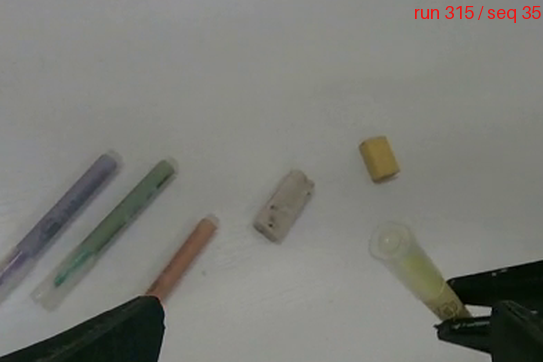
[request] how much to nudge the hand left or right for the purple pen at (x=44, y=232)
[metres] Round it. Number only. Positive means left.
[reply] 0.16
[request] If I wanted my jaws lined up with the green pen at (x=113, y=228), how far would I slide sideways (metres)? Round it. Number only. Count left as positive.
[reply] 0.13
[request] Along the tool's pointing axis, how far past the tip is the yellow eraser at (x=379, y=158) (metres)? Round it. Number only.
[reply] 0.24
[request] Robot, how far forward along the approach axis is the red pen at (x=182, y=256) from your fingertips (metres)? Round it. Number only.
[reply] 0.13
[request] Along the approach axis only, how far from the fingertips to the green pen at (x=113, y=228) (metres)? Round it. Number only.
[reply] 0.13
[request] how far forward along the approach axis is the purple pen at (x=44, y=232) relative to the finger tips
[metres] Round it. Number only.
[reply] 0.11
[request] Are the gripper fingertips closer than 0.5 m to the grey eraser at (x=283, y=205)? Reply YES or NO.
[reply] YES
